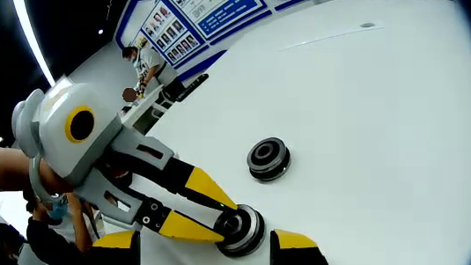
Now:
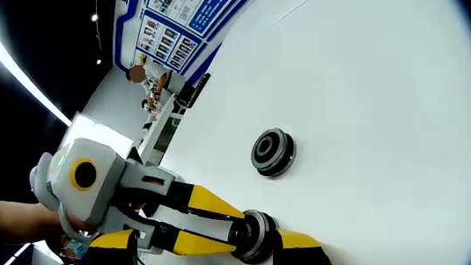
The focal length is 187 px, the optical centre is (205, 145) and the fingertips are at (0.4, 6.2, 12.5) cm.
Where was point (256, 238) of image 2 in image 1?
[246, 232]
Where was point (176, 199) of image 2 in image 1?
[171, 176]
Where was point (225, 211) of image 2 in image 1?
[221, 200]
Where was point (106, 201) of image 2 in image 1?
[90, 161]
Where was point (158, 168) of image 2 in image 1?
[156, 140]
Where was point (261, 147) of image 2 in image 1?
[260, 151]
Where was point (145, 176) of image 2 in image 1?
[141, 145]
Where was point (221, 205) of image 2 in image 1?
[218, 192]
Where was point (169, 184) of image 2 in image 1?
[167, 159]
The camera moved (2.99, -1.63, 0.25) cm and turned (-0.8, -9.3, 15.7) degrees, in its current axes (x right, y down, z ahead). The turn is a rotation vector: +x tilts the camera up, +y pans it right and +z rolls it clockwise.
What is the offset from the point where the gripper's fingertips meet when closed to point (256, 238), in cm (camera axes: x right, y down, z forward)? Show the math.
In image 1: (246, 232)
Lens distortion: significant, but it mostly cancels in the depth
Without the rotation = (246, 232) rotated by (0.8, 9.3, -15.7) degrees = (302, 215)
Disparity in x = 302 - 256 = 46 px
Pixels from centre = 302 - 205 = 97 px
Depth = (focal length * move right - pixels from centre * move ahead) / disparity = (187 * 2.99 - 97 * 0.25) / 46 = (559.13 - 24.25) / 46 = 534.88 / 46 = 11.6 cm
Right of the camera: about 3.6 cm
Down from the camera: about 6.5 cm
Offset = (right, down, depth) - fingertips = (3.6, 6.5, 11.6) - (0.4, 6.2, 12.5) = (3.2, 0.3, -0.9) cm
Is that point where the fingertips would close? maybe
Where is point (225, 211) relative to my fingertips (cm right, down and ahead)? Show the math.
In image 1: (221, 200)
Lens distortion: small
Without the rotation = (221, 200) rotated by (0.8, 9.3, -15.7) degrees = (266, 188)
Disparity in x = 266 - 225 = 41 px
Pixels from centre = 266 - 205 = 61 px
Depth = (focal length * move right - pixels from centre * move ahead) / disparity = (187 * 2.99 - 61 * 0.25) / 41 = (559.13 - 15.25) / 41 = 543.88 / 41 = 13.3 cm
Right of the camera: about 1.5 cm
Down from the camera: about 5.0 cm
Offset = (right, down, depth) - fingertips = (1.5, 5.0, 13.3) - (0.4, 6.2, 12.5) = (1.1, -1.2, 0.8) cm
Is that point where the fingertips would close? maybe
